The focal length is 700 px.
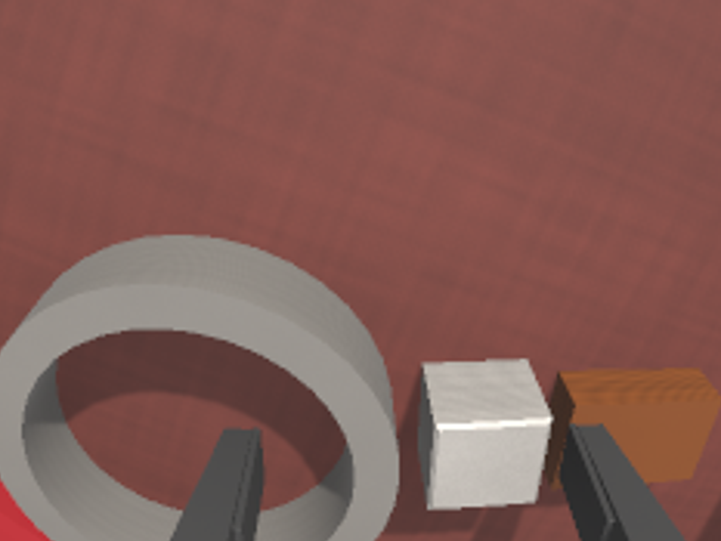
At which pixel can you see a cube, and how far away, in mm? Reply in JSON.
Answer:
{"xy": [481, 434], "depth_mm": 144}

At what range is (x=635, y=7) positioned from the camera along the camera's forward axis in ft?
0.428

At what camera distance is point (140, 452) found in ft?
0.578

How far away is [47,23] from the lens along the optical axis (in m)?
0.128

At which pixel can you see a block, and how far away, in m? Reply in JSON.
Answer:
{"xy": [638, 418], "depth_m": 0.158}

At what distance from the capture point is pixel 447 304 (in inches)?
6.25

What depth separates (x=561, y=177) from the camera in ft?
0.480
